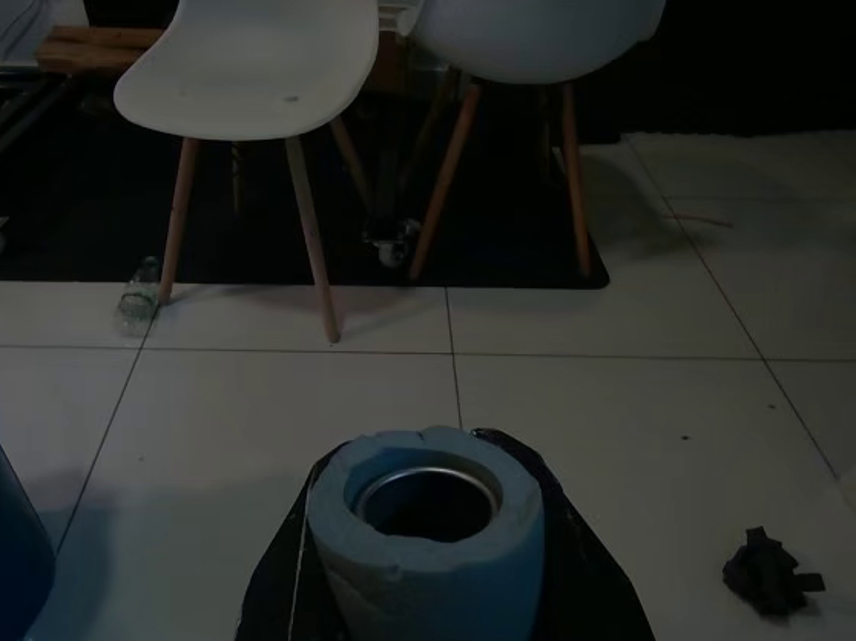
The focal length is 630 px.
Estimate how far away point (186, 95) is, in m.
0.990
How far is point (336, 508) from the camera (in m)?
0.069
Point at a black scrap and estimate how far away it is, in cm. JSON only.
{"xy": [766, 572], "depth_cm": 80.3}
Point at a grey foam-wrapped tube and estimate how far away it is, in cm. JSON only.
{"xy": [427, 562], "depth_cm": 6.0}
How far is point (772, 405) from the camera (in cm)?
104.9
